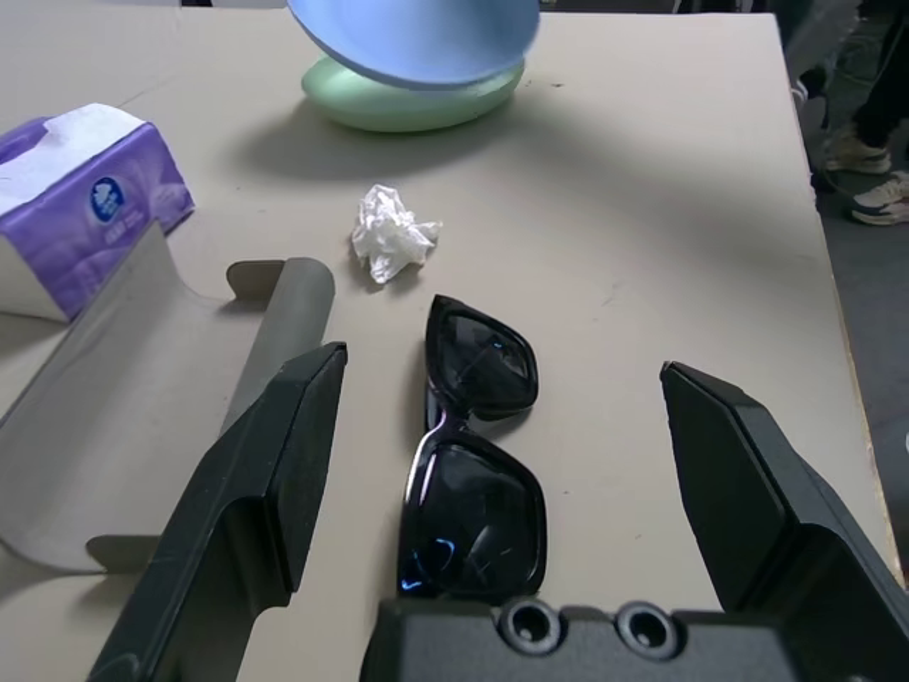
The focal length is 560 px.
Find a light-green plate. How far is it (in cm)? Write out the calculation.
Position in the image: (412, 101)
Endpoints: (304, 92), (505, 101)
Size in the image = sqrt((505 - 304)^2 + (101 - 92)^2) = 201 px
Actual size ≈ 16.4 cm
Depth = focal length * actual size / size in the image = 560 * 16.4 / 201 = 45.7 cm
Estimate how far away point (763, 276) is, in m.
0.305
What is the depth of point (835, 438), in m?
0.231
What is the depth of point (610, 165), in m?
0.399
